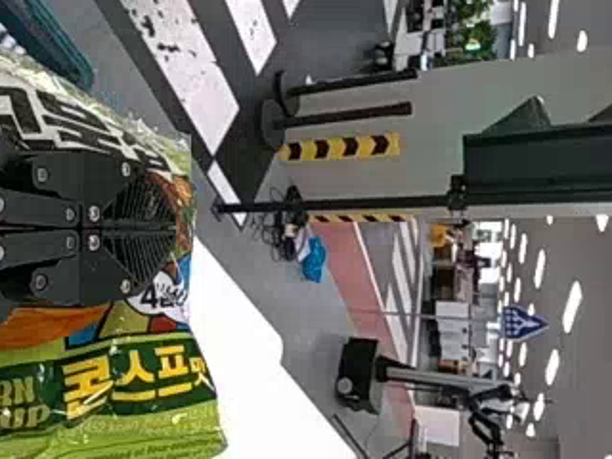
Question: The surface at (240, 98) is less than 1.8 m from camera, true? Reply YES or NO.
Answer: NO

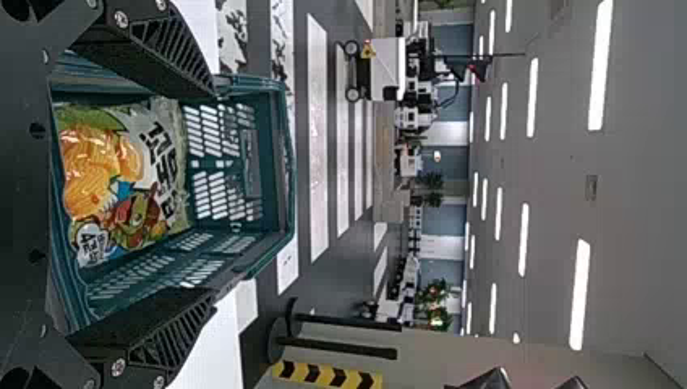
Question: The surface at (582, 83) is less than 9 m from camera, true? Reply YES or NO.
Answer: YES

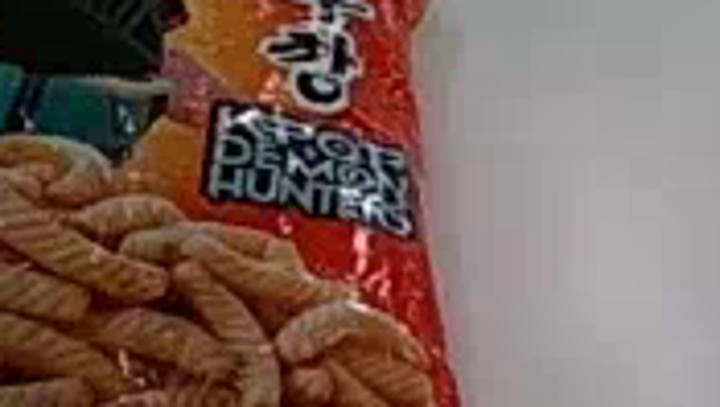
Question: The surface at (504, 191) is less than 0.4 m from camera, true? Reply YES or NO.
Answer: YES

